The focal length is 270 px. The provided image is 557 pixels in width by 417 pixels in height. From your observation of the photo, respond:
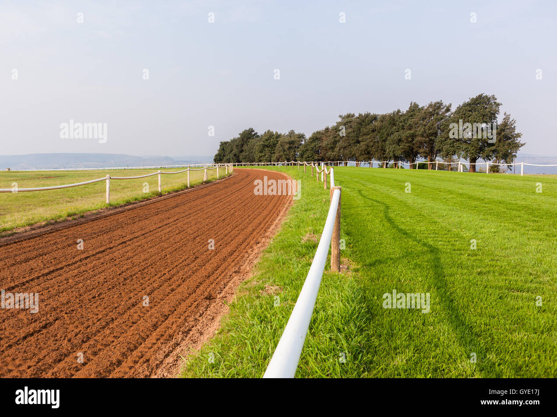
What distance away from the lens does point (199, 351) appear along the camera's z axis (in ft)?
9.34

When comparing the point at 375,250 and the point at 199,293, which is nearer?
the point at 199,293

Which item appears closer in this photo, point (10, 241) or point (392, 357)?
point (392, 357)

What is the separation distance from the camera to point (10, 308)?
3.56m

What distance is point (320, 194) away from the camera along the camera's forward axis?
1231cm

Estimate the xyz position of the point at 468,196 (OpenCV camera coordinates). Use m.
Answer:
(7.77, -0.49, 11.25)

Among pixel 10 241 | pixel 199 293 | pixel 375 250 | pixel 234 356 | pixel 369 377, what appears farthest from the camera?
pixel 10 241

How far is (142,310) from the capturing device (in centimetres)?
359

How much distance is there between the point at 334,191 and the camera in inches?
166

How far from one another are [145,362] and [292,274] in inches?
89.5

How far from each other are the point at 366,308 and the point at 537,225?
6.37 metres

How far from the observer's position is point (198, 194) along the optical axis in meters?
14.9

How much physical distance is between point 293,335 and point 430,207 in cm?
933

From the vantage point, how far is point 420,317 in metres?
2.94

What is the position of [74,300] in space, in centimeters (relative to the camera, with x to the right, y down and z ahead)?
(-284, 128, 378)

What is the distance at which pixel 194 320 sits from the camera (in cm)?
345

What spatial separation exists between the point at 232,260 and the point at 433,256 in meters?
3.65

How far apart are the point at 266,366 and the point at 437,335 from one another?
5.44ft

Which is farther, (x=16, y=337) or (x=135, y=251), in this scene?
(x=135, y=251)

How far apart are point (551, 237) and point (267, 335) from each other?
21.2 ft

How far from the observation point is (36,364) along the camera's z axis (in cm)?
263

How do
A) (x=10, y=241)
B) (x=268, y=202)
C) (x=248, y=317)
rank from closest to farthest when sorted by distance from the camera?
1. (x=248, y=317)
2. (x=10, y=241)
3. (x=268, y=202)

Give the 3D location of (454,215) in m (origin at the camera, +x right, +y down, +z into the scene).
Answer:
(5.13, 0.20, 8.01)
